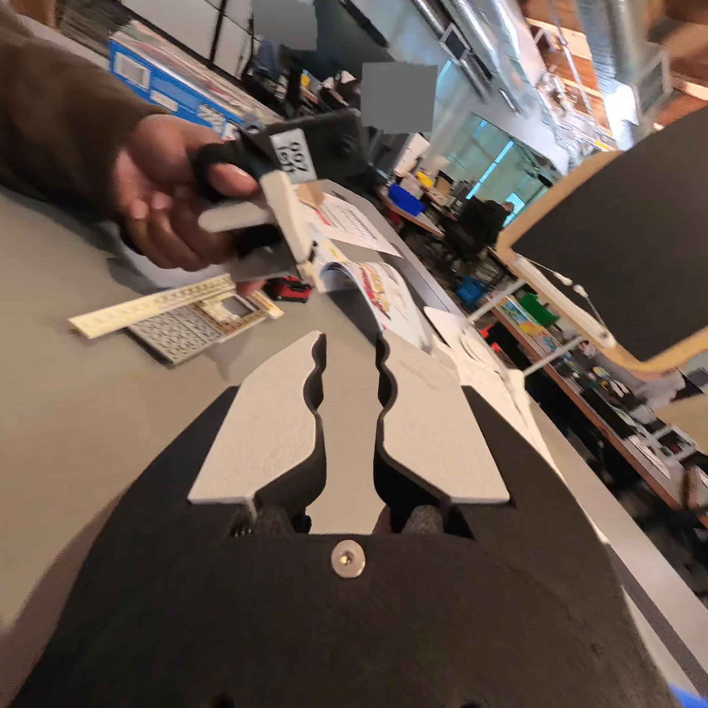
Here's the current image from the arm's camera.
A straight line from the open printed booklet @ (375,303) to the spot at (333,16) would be 6229 mm long.
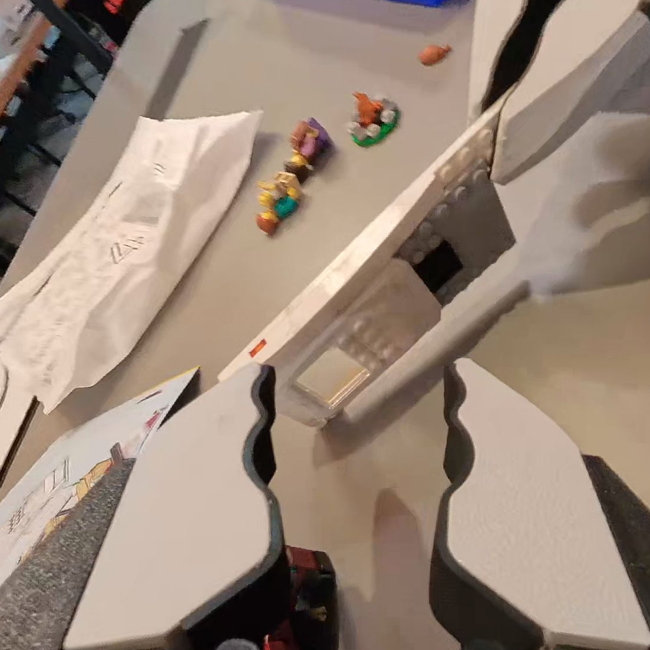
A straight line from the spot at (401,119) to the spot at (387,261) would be 174 mm long.
